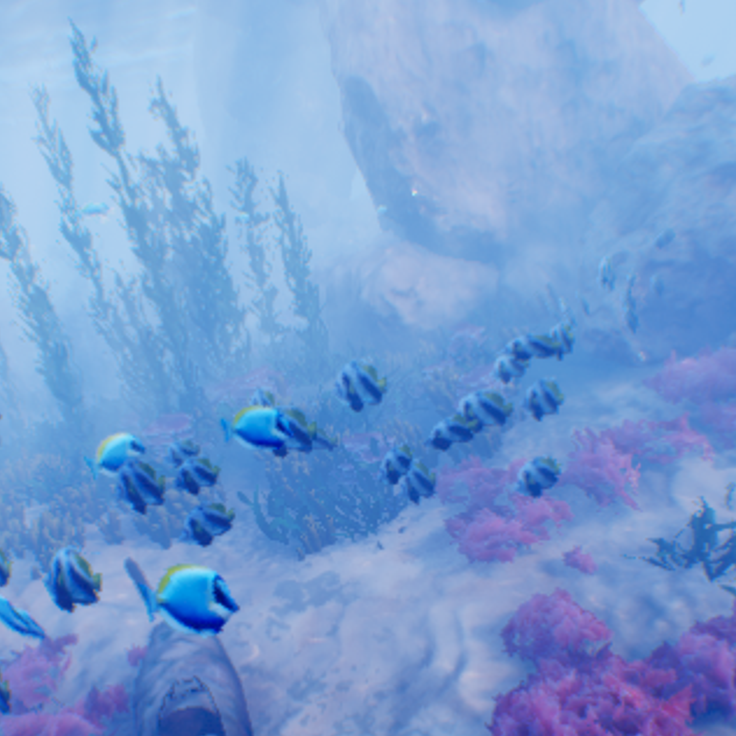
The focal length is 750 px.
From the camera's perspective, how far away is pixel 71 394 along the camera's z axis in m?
16.2

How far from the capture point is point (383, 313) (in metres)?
19.3

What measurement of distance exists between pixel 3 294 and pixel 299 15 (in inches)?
883

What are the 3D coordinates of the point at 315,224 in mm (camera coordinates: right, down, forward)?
(-2480, -6071, 35339)

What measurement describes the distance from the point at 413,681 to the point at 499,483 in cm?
457

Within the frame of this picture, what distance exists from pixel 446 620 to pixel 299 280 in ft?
34.3

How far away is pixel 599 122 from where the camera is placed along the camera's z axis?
21.0 metres

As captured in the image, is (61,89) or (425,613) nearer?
(425,613)

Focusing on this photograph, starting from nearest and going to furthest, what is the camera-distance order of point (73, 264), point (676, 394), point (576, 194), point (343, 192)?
point (676, 394) < point (576, 194) < point (343, 192) < point (73, 264)

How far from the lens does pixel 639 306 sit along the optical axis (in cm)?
1590

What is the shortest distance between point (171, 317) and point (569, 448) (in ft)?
28.8

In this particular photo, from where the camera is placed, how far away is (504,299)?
19.1 metres

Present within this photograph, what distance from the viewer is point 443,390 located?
15653 millimetres

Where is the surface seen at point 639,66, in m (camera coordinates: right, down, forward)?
(6.74, -7.27, 21.02)

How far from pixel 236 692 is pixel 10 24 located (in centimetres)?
2972

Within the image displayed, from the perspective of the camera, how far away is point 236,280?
1433 inches

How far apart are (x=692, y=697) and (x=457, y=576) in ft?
13.2

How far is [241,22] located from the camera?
3112 cm

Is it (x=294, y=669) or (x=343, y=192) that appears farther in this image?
(x=343, y=192)

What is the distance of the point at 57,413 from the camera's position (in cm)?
2496

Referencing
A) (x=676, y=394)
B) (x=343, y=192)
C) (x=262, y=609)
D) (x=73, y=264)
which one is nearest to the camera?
(x=262, y=609)

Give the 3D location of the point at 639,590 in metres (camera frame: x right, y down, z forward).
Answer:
(3.49, 2.91, 9.44)

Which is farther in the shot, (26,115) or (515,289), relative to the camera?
(26,115)
